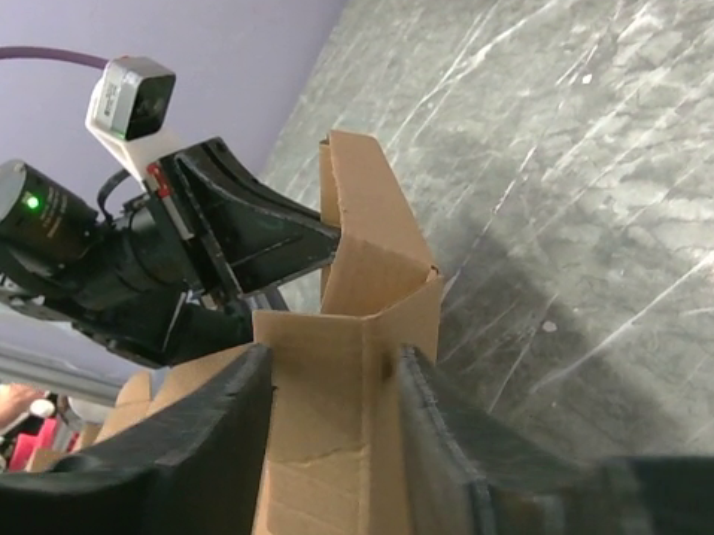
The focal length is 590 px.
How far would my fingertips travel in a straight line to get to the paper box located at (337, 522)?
52 millimetres
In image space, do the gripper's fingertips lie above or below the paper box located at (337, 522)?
above
